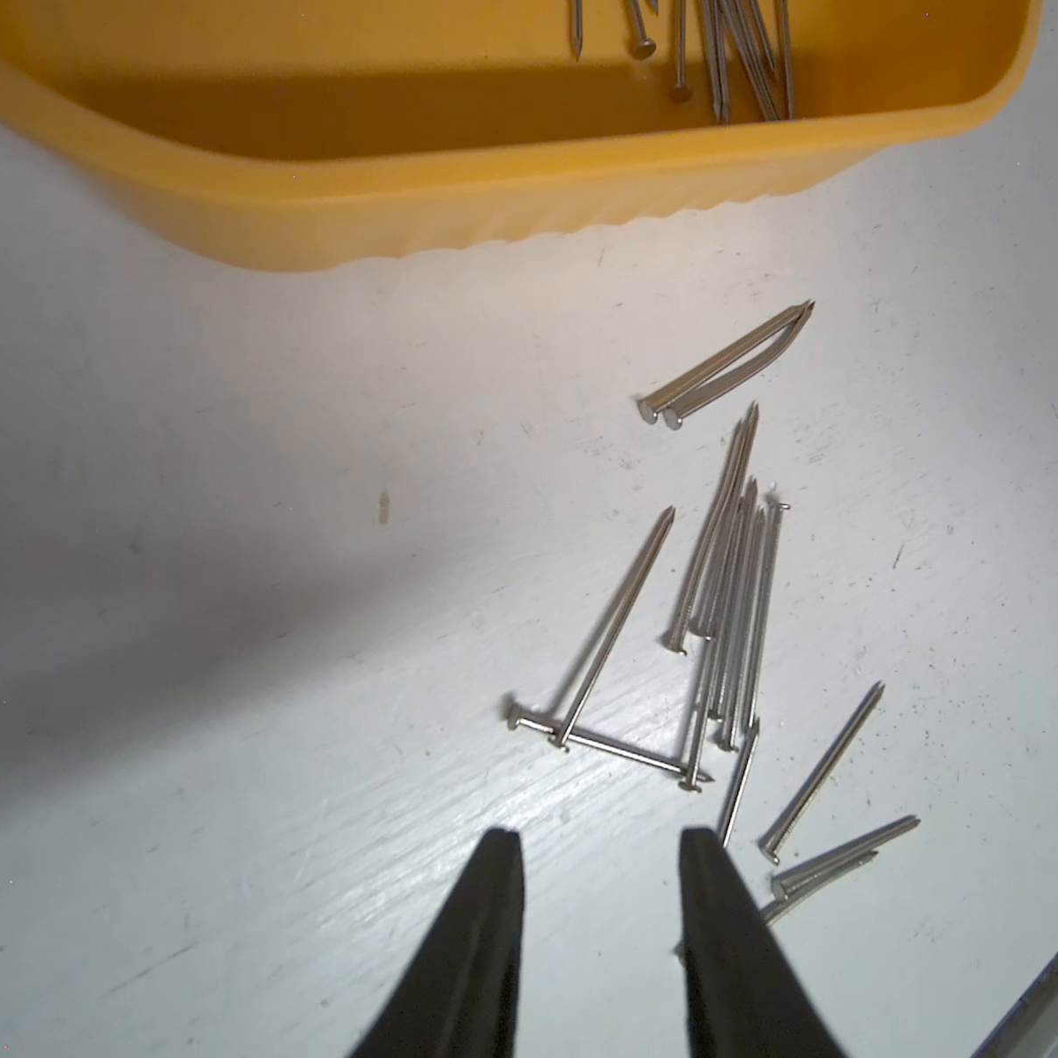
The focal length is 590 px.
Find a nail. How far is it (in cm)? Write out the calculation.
Location: (874, 696)
Edges: (766, 854), (873, 684)
Size in pixels = √((873 - 766)² + (854 - 684)²) = 201 px
Physical size ≈ 7.1 cm
Depth = focal length × physical size / size in pixels = 590 × 7.1 / 201 = 20.8 cm
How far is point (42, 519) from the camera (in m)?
0.121
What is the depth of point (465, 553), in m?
0.159
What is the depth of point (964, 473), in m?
0.248
